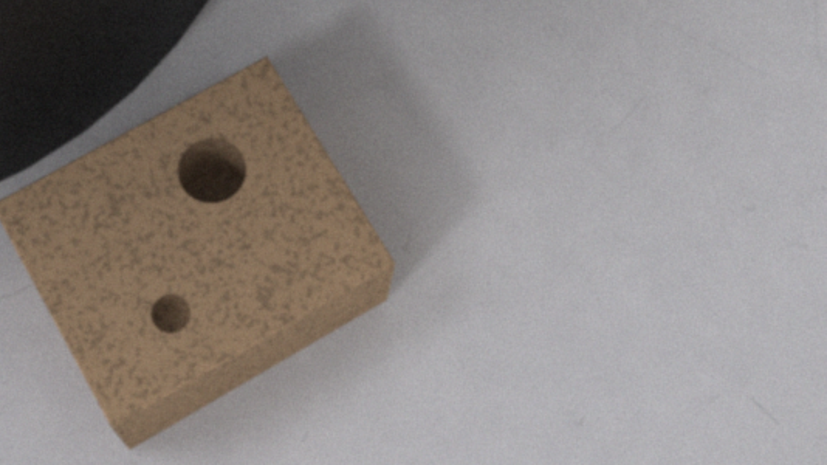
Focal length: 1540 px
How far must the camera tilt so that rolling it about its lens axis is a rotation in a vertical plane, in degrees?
74
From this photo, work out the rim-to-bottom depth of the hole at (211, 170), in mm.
25
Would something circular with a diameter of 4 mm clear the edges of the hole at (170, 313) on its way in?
Yes.
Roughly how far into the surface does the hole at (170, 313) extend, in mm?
7
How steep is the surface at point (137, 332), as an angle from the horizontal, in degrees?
0
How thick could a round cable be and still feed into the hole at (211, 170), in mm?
16
